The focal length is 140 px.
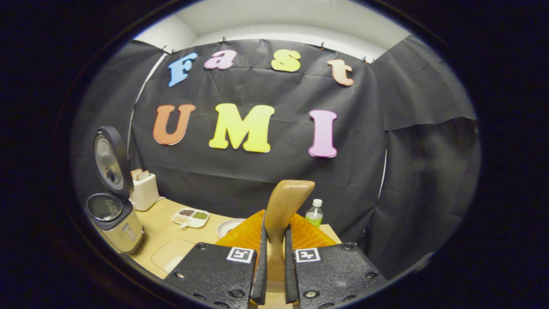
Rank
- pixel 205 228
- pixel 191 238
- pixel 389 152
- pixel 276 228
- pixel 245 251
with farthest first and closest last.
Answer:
pixel 389 152
pixel 205 228
pixel 191 238
pixel 276 228
pixel 245 251

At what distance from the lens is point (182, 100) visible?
0.681m

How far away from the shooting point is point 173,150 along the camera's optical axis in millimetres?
677

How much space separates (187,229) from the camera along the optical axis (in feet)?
1.341

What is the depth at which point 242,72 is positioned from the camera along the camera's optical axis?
28.71 inches

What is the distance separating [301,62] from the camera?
0.767 metres

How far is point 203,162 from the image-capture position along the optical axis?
2.355 ft

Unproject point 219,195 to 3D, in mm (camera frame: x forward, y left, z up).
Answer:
(735, 317, -250)

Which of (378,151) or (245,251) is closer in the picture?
(245,251)

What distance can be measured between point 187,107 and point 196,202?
667 millimetres

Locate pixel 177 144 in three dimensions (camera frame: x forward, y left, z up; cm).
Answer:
(68.4, 57.8, 8.6)

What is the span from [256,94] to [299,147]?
44.7cm

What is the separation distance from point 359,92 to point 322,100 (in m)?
0.330

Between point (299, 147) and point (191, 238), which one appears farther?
point (299, 147)

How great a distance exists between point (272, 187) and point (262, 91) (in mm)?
659

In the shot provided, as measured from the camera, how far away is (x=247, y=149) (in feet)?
2.476

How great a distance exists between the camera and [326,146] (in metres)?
0.772

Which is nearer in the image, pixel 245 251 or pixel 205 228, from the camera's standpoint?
pixel 245 251

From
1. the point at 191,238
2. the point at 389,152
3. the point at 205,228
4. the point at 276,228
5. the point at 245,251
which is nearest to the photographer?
the point at 245,251

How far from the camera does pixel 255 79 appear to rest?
2.448ft

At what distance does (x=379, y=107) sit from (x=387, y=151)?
37.7 centimetres

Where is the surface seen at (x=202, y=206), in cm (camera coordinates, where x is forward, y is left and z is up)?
(71.6, 43.5, -33.6)

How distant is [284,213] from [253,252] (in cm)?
4.1
